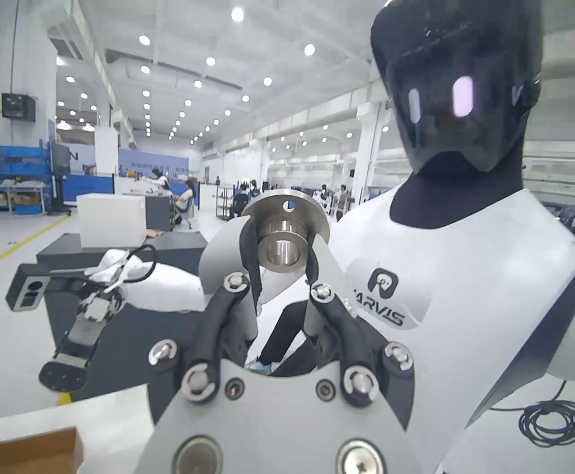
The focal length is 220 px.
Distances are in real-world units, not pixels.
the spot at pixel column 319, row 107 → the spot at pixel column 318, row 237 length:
765 cm
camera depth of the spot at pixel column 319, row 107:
649 cm
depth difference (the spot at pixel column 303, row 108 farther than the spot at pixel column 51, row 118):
215 cm
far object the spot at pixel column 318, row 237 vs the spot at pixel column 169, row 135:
the spot at pixel column 169, row 135
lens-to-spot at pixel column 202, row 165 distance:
734 cm
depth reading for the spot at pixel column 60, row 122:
584 cm
